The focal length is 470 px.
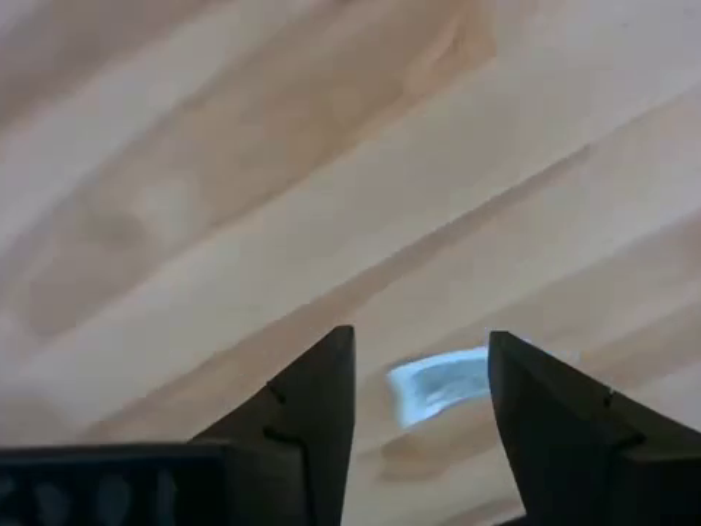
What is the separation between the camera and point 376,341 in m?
0.24

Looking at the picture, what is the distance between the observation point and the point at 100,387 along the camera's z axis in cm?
24.5

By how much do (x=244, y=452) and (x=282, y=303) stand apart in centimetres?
18.1

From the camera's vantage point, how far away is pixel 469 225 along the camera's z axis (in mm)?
205

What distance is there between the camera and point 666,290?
8.88 inches

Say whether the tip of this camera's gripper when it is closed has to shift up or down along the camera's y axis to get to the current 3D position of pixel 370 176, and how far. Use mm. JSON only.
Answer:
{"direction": "up", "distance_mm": 55}

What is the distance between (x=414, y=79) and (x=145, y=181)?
0.11 m

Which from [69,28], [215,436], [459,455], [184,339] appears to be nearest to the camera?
[215,436]

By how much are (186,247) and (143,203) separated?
2.4cm

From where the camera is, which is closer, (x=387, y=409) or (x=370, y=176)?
(x=370, y=176)

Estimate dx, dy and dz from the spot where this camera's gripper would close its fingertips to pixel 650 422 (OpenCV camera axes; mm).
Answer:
(24, 2, -46)

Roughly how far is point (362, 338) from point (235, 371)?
6.7 cm

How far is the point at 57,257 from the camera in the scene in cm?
20.7

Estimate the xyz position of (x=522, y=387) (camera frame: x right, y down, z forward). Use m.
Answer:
(0.031, 0.023, 0.083)

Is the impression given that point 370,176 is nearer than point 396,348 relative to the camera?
Yes

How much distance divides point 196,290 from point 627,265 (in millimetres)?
202

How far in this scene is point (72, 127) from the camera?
180mm

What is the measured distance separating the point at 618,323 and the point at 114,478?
25.4 cm

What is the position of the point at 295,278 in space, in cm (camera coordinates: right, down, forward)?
(-2.4, 0.7, 21.6)

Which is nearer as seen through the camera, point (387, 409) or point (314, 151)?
point (314, 151)

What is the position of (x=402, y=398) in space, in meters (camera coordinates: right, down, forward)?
(0.028, 0.073, 0.255)

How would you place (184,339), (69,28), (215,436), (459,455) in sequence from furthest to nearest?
(459,455), (184,339), (69,28), (215,436)

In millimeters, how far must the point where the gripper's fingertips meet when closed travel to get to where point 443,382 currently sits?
150

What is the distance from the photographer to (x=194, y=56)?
16.9 cm

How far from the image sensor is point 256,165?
0.19m

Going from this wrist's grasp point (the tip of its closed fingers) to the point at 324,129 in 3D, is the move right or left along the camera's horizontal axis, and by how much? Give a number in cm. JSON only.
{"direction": "left", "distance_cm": 2.7}

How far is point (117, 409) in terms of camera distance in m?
0.25
